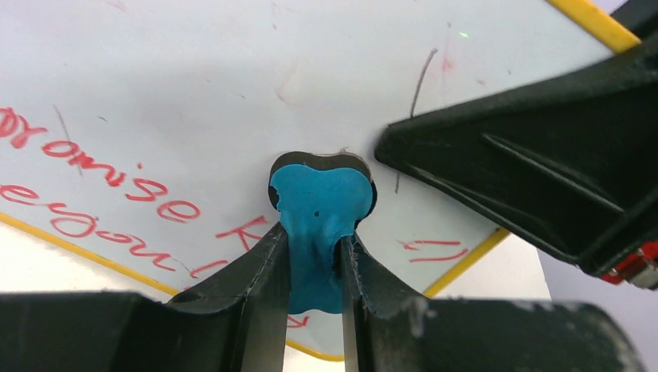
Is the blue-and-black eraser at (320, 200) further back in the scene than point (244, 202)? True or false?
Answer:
False.
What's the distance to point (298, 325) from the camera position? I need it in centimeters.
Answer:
19.3 cm.
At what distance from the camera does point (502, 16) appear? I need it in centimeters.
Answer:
10.0 cm.
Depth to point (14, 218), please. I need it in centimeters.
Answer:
17.1 cm.
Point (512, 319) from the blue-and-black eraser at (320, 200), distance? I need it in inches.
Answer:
3.6 in.
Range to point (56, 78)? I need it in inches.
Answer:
4.9 in.
